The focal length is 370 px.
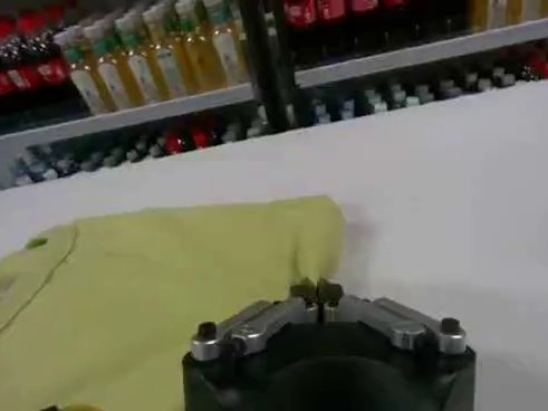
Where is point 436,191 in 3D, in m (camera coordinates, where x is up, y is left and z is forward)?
(0.011, -0.128, 0.281)

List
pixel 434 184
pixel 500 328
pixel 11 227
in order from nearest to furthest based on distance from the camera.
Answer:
pixel 500 328 < pixel 434 184 < pixel 11 227

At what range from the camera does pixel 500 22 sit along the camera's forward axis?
0.803 metres

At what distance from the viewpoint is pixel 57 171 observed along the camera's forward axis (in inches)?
44.31

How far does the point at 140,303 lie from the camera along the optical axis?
0.263 metres

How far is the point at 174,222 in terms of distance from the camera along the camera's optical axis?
0.326 metres

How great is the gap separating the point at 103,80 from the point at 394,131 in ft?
2.664

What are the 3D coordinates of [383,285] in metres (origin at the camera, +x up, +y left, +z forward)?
(-0.048, -0.067, 0.218)

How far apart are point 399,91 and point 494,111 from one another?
0.679 metres

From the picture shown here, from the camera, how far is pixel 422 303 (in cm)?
20.0

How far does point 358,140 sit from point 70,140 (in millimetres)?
1128

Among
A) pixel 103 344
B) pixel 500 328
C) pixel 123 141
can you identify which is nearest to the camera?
pixel 500 328

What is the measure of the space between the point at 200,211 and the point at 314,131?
0.564 feet

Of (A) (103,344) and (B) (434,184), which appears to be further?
(B) (434,184)

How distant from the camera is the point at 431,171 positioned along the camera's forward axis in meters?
0.304

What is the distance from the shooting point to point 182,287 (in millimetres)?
265

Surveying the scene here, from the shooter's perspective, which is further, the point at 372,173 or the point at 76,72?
the point at 76,72

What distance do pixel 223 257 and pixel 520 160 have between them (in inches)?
9.93

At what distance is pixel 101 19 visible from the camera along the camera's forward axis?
37.48 inches

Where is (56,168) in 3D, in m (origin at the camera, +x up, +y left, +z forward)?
(0.109, 0.635, 1.143)

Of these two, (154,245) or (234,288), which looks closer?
(234,288)

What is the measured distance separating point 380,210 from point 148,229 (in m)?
0.195

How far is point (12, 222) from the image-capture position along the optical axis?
41.6 cm
